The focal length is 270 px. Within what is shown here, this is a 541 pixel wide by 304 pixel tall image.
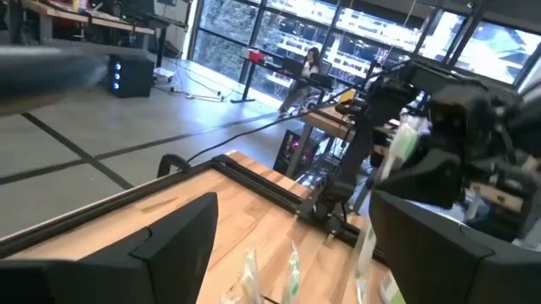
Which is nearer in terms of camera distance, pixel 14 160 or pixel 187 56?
pixel 14 160

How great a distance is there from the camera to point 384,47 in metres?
4.326

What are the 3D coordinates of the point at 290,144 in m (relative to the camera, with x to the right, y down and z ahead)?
(0.185, -0.100, 2.802)

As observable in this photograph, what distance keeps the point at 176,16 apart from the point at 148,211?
15.444 ft

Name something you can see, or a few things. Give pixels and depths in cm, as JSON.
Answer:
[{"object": "green brush", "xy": [405, 139], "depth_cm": 29.2}]

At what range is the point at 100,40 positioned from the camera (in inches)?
129.15

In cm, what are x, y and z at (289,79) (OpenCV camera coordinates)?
(31.3, -135.8, 496.3)

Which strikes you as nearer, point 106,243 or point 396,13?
point 106,243

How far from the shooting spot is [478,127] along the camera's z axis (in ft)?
0.870

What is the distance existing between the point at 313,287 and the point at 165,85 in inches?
178.91

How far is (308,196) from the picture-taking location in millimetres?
868

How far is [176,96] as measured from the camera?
432.0 centimetres

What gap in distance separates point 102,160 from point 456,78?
2.473m

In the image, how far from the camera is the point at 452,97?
0.272 meters

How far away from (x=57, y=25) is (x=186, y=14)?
6.986 feet

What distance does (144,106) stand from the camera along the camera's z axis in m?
3.516

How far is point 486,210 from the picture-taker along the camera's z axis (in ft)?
0.811

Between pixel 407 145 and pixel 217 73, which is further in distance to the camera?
pixel 217 73
